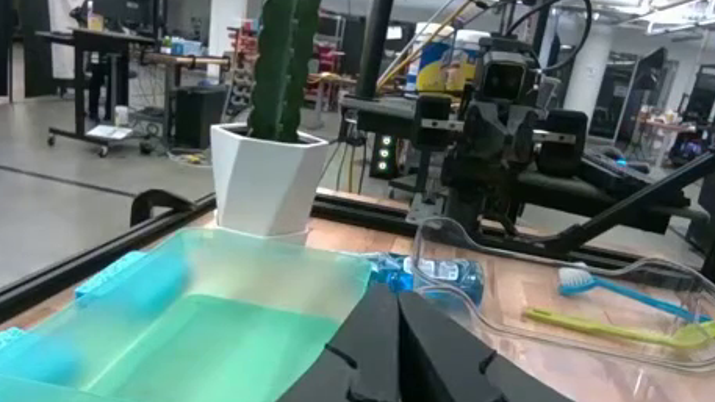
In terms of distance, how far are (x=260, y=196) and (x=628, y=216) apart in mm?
516

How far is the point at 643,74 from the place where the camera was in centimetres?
401.9

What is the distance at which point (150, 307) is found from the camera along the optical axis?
0.429m

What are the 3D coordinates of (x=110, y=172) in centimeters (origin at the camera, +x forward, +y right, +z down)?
(330.9, -162.3, -18.3)

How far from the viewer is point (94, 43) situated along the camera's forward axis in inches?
141.32

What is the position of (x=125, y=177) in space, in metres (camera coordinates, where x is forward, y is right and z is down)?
(3.256, -1.496, -0.150)

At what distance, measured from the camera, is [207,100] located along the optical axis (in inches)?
156.35

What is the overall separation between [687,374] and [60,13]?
5198 mm

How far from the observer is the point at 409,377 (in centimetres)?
8.6

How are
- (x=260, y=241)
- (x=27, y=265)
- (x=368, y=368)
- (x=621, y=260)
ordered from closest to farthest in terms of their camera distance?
1. (x=368, y=368)
2. (x=260, y=241)
3. (x=621, y=260)
4. (x=27, y=265)

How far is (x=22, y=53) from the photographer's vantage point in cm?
435.4

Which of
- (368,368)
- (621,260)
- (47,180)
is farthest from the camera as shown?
(47,180)

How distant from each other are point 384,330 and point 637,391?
1.508 feet

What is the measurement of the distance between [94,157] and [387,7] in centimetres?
317.3

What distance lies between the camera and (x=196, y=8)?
464.9cm

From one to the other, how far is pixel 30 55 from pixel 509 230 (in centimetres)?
493.2

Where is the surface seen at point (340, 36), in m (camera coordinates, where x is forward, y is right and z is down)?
(3.923, -0.134, -1.252)

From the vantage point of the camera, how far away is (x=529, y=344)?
0.498 meters

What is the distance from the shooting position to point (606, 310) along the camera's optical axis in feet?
1.980

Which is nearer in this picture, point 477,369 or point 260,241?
point 477,369

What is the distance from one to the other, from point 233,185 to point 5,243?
7.378 feet

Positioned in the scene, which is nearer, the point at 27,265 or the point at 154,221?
the point at 154,221

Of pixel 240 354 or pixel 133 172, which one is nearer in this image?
pixel 240 354
